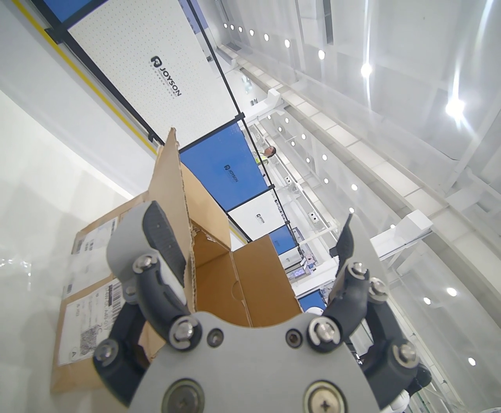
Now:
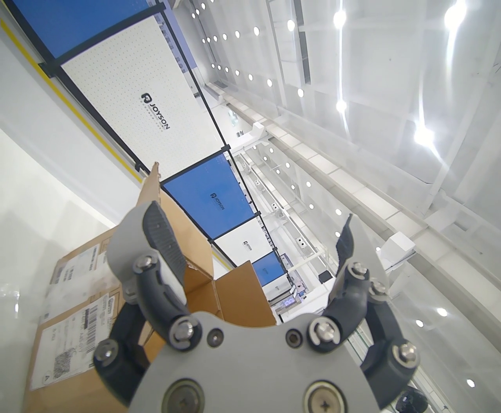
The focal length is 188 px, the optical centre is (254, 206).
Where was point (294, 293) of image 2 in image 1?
[304, 265]
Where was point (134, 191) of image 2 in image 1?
[148, 163]
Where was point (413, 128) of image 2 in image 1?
[444, 97]
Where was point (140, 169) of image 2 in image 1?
[153, 140]
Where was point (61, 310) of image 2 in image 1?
[83, 284]
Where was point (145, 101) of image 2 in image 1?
[155, 65]
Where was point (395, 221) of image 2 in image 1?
[415, 198]
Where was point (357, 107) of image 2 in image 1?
[383, 72]
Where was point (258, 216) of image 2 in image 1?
[272, 190]
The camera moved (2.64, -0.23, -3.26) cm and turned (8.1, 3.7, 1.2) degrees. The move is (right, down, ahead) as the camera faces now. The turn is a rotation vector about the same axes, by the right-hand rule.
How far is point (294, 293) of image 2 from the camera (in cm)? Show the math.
Same point in image 1: (304, 265)
Lens distortion: small
Corrected for the turn = (304, 265) rotated by (-8.1, -3.7, -1.2) degrees = (295, 294)
Shift in x = 295 - 294 = 1 px, too small to triangulate
Estimated depth ~ 594.9 cm
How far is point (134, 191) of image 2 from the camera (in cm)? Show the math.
Same point in image 1: (148, 163)
Lens distortion: small
Corrected for the turn = (148, 163) rotated by (-8.1, -3.7, -1.2) degrees = (133, 192)
Shift in x = 133 - 134 = -1 px, too small to triangulate
Estimated depth ~ 201.5 cm
